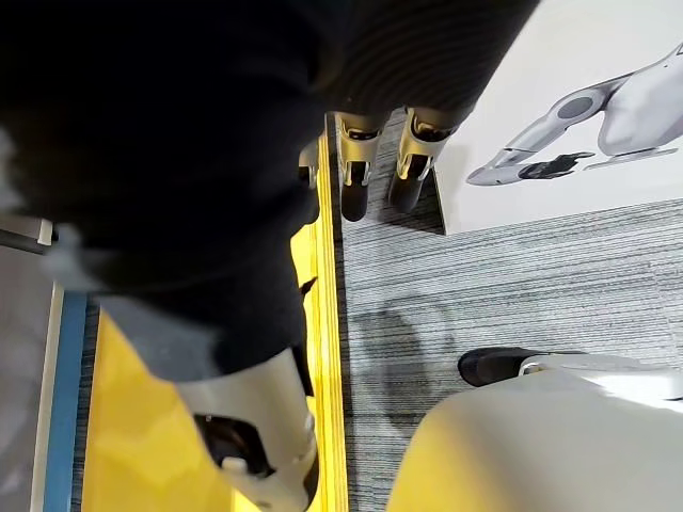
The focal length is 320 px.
Camera distance of the yellow shelf at pixel 328,373 (centimetres)? A rough figure will do.
=> 42 cm
Looking at this photo, what's the depth of point 43,370 (centimetres)? A rough figure will do.
=> 74 cm
Give me the range from the camera to point 493,401. Give it in centimetres. A rough figure will do.
=> 12 cm
